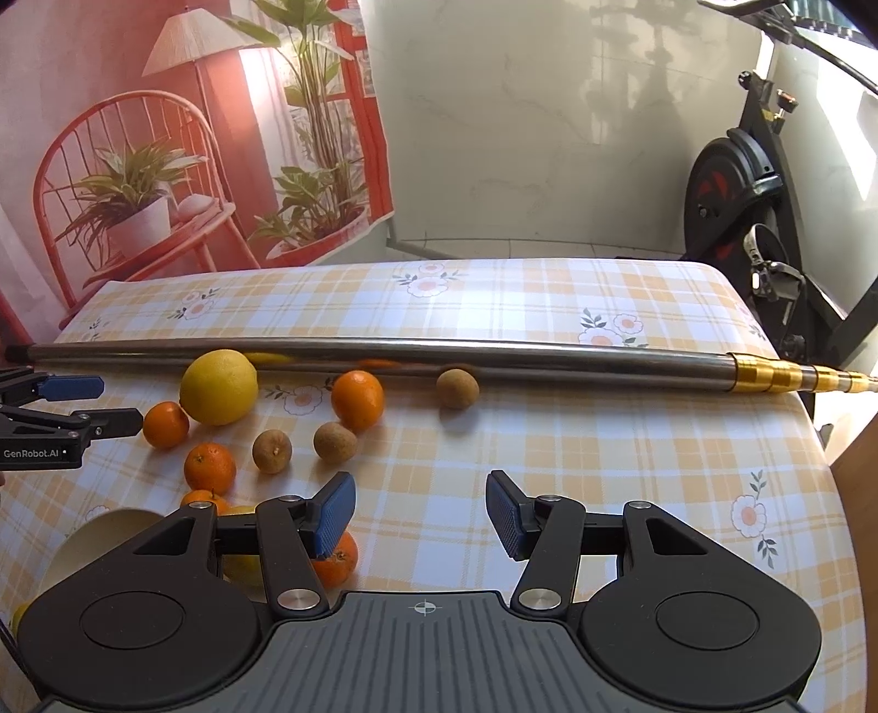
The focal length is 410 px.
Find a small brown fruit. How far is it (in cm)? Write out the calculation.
Pixel: (273, 449)
Endpoints: (272, 429), (272, 474)
Span in the image = 474 - 429 = 45 px
Physical span ≈ 2.9 cm
Distance = focal length · physical span / span in the image = 410 · 2.9 / 45 = 26.4 cm
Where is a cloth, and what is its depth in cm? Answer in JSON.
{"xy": [739, 466], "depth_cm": 21.4}
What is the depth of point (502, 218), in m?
1.309
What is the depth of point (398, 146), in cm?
116.1
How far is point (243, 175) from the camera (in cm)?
77.7
